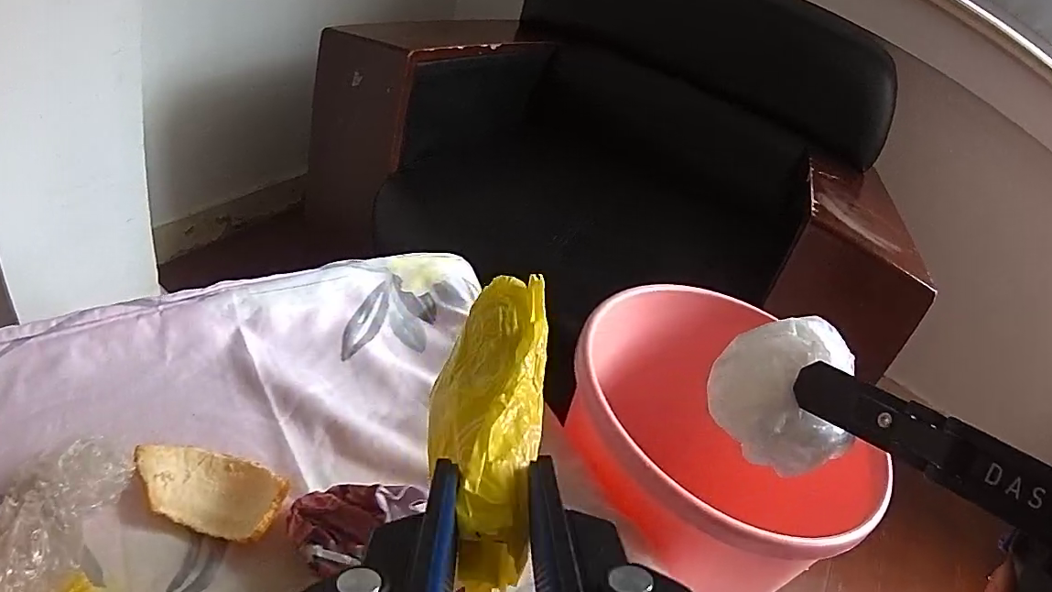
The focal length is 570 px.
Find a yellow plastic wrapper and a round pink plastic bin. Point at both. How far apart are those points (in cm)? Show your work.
Yellow plastic wrapper: pixel (487, 405), depth ~ 13.4 cm
Round pink plastic bin: pixel (731, 529), depth ~ 23.3 cm
Gap in the image plane ~ 13.2 cm
Depth gap = 23.3 - 13.4 = 9.9 cm
Total distance = sqrt(gap in the image plane**2 + depth gap**2) = sqrt(13.2**2 + 9.9**2) = 16.5 cm
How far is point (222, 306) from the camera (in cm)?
30.6
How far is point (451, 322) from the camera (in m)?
0.354
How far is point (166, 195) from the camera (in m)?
1.026
